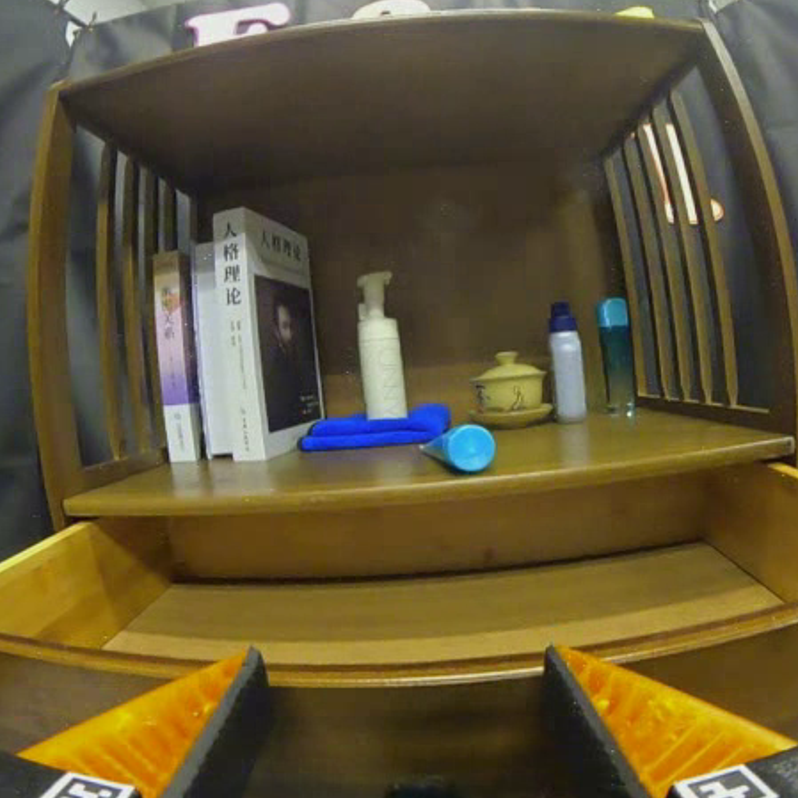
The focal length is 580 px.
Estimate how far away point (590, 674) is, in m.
0.129
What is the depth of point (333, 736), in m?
0.149
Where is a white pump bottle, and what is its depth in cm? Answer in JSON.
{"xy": [379, 329], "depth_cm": 60.2}
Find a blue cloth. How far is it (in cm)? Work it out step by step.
Pixel: (349, 430)
Edges: (302, 441), (449, 420)
Size in the image = √((449 - 302)² + (441 - 420)²) = 148 px
Real size ≈ 14.6 cm
Distance = focal length · real size / size in the image = 580 · 14.6 / 148 = 57.2 cm
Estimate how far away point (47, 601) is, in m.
0.309
